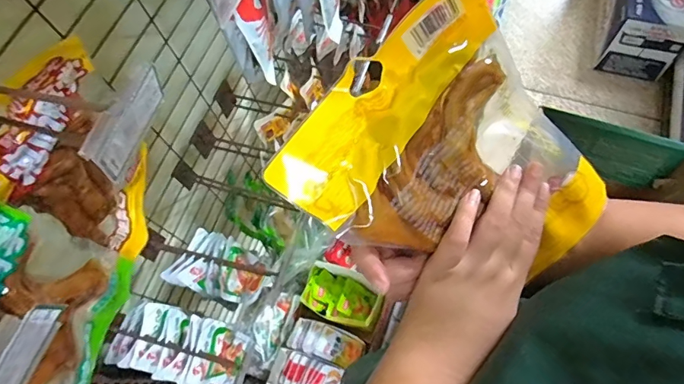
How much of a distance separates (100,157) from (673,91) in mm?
1764

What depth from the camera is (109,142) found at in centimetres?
25.3

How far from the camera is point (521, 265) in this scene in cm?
30.7

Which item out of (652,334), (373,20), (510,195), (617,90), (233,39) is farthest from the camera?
(617,90)

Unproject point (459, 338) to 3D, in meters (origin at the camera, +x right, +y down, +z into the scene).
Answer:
(0.078, 0.097, 0.290)

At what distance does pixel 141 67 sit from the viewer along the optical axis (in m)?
0.553

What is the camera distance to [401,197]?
28.2cm

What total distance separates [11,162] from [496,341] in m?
0.370

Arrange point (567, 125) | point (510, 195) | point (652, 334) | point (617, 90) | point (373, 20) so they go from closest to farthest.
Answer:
point (652, 334) → point (510, 195) → point (567, 125) → point (373, 20) → point (617, 90)

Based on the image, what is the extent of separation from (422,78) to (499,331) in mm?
178

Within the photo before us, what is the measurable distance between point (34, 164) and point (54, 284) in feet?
0.324

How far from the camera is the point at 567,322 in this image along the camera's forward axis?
24.2 centimetres

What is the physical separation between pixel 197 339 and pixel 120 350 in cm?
10.1

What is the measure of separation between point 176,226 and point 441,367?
0.585 m

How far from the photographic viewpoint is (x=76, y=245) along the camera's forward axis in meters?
0.425

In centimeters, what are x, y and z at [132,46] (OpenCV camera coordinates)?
(-23.8, -16.8, 53.6)

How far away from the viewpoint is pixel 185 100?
654 mm

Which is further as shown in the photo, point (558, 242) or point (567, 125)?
point (567, 125)

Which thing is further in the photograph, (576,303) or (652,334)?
(576,303)

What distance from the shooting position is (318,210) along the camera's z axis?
27.4 cm

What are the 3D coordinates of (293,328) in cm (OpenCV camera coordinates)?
(-11.4, 33.4, 110.9)

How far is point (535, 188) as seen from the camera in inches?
12.32

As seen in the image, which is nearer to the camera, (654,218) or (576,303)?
(576,303)
